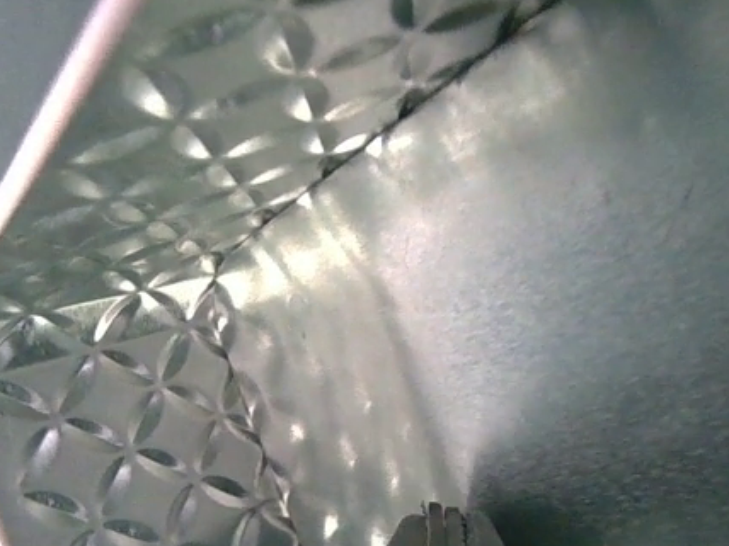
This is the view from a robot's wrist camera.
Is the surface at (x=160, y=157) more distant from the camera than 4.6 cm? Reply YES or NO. YES
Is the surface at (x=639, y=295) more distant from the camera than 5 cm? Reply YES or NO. YES
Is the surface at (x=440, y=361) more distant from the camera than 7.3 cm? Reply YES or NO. YES
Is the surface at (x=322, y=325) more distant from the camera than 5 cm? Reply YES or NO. YES
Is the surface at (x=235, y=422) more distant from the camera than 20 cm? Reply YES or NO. NO
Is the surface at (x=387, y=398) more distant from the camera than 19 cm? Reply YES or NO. NO
